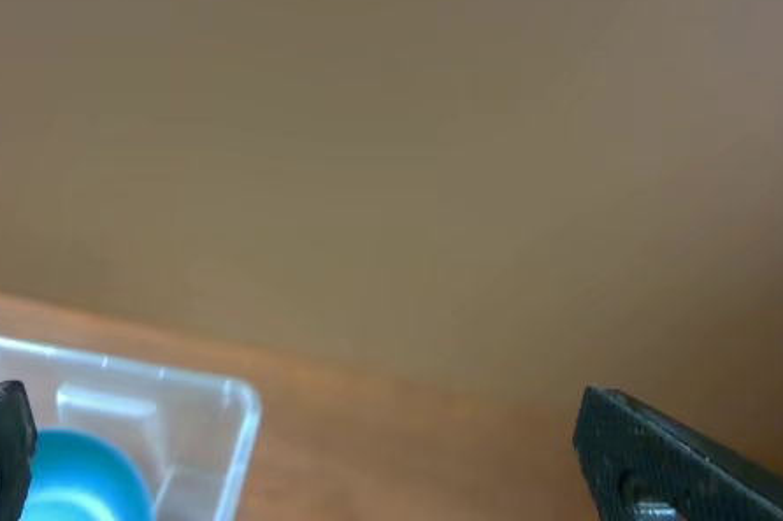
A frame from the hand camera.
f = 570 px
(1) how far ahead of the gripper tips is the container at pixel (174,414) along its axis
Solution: About 298 millimetres along the axis.
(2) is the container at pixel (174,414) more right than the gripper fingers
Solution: No
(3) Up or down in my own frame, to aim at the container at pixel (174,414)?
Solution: In the picture, down.
